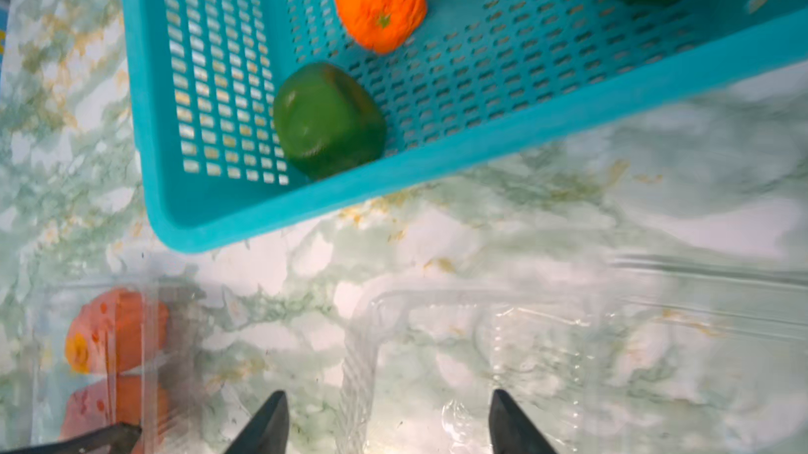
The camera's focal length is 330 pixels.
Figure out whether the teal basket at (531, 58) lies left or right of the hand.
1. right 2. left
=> 1.
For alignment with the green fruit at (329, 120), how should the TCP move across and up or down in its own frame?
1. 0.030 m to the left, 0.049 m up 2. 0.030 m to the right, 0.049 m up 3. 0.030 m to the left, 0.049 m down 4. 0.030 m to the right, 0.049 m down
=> 1.
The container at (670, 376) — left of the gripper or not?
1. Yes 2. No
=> 2.
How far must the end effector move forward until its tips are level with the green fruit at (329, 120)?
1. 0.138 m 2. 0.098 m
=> 1.
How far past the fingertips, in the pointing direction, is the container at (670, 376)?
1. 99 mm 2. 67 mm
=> 2.
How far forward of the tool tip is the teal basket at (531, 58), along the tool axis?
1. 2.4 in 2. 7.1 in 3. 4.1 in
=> 2.
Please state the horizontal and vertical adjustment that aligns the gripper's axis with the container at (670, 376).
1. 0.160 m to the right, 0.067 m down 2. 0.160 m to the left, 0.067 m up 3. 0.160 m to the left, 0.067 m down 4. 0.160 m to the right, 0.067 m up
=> 1.
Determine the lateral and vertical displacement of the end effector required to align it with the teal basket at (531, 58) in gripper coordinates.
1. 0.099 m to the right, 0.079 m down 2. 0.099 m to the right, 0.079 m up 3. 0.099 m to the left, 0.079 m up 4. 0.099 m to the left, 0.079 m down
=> 2.
